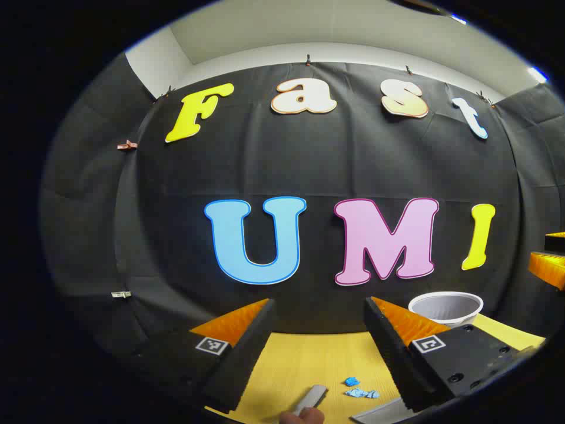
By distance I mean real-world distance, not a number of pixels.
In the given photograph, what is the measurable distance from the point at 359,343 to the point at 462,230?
0.600 m

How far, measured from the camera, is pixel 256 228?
530 millimetres

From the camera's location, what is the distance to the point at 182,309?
1.908 feet

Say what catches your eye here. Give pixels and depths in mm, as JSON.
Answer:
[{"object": "garbage bin", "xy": [445, 308], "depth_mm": 343}]

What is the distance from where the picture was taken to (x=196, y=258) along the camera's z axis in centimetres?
56.3

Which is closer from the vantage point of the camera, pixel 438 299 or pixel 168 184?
pixel 438 299

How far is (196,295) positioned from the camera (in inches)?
22.48

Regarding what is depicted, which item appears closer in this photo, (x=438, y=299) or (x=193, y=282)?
(x=438, y=299)

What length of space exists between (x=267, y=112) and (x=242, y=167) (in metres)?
0.229

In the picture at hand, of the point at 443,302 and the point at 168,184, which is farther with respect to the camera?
the point at 168,184

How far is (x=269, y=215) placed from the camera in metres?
0.526

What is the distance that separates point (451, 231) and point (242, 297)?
739 mm

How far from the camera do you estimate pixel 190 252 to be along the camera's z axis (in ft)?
1.858

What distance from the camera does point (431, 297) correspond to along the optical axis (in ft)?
1.251

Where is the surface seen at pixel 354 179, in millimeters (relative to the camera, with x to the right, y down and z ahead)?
(198, -106, 494)

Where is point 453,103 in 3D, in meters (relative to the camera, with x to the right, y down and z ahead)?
(0.710, -0.570, 0.423)

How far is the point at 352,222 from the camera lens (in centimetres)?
49.1

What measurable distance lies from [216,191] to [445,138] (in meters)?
0.825
